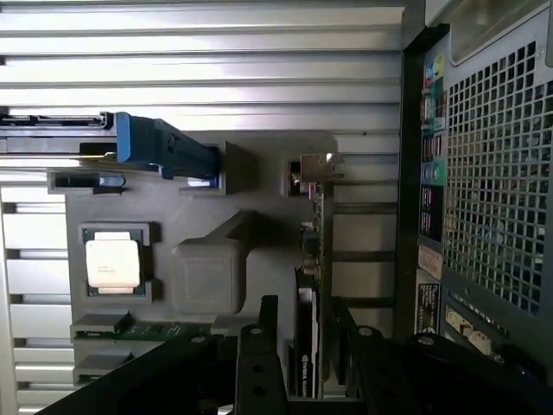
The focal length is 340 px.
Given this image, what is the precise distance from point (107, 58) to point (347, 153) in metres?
0.208

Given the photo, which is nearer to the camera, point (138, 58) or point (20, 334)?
point (138, 58)

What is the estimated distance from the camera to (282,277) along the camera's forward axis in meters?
0.277

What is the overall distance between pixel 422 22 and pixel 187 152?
168 mm

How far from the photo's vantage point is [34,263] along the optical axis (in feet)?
0.953

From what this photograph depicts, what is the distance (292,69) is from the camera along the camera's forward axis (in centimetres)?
26.7

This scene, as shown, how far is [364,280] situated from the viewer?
0.923 ft

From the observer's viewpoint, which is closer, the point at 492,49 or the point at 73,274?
the point at 492,49

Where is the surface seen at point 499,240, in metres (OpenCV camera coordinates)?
(0.106, 0.014, 0.159)

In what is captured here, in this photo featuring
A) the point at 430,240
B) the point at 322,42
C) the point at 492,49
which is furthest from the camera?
the point at 322,42

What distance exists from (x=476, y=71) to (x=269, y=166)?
0.490 ft

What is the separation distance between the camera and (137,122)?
0.112 metres

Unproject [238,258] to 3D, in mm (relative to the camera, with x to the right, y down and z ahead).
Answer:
(-15, 19, 135)

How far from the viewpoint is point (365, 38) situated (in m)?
0.263

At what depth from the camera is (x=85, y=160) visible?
0.121 m

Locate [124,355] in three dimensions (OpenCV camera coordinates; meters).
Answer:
(-0.128, 0.122, 0.286)

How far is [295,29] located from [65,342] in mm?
329

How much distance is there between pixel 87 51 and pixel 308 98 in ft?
0.600

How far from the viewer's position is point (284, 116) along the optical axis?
27.1 centimetres

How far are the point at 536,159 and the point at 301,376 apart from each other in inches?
6.59

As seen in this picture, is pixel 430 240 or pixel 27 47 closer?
pixel 430 240

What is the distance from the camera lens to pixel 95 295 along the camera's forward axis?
0.272 meters

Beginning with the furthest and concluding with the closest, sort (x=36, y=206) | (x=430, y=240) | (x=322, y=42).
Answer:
(x=36, y=206) > (x=322, y=42) > (x=430, y=240)
